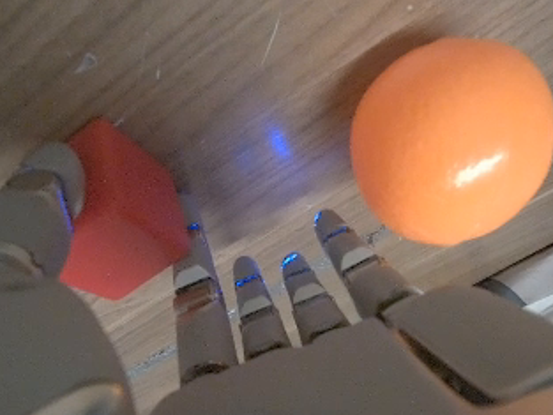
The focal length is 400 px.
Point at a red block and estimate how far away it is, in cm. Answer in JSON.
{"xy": [121, 209], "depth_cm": 12.0}
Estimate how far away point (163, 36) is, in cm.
12.5
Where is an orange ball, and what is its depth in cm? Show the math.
Pixel: (453, 138)
Edges: (410, 51), (498, 226)
Size in the image = sqrt((498 - 410)^2 + (226 - 51)^2) = 196 px
True size: about 6.7 cm
Depth = focal length * true size / size in the image = 400 * 6.7 / 196 = 13.7 cm
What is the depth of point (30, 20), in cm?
11.0
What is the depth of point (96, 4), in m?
0.112
